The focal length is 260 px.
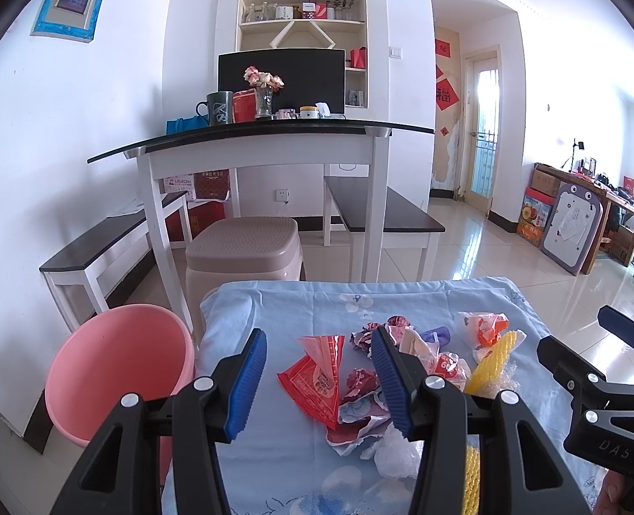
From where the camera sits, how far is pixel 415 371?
81 millimetres

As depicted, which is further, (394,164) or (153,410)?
(394,164)

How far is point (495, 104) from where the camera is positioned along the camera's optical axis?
214.8cm

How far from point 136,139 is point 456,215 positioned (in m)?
2.926

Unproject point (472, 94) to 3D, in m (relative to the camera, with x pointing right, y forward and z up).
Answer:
(1.938, 2.395, 2.085)

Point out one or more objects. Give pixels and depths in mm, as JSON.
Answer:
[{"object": "crumpled white plastic bag", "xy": [397, 456], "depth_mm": 143}]

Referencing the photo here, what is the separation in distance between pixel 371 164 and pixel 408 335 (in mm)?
491

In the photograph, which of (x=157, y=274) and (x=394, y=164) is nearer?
(x=157, y=274)

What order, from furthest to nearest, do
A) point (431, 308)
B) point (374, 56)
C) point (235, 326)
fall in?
point (374, 56)
point (431, 308)
point (235, 326)

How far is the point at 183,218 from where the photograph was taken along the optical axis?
4.498 feet

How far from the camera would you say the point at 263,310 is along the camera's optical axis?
0.361m

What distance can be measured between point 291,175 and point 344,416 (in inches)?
68.94

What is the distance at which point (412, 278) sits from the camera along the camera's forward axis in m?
1.407

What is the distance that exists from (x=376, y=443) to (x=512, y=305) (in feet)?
1.075

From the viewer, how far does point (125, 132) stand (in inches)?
42.27

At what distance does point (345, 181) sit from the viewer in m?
1.374

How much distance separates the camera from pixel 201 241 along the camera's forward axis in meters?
0.634

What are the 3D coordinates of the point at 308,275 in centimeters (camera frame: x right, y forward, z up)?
(-4.7, 143.9, -10.0)
